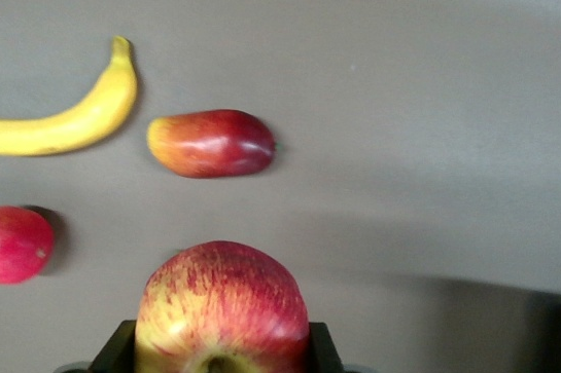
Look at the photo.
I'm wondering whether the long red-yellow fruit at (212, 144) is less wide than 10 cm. yes
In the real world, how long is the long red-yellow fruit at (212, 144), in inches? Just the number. 4.6
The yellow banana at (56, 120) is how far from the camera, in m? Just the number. 0.376
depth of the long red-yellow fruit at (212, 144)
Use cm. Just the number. 35.6
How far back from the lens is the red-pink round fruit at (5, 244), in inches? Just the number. 14.2
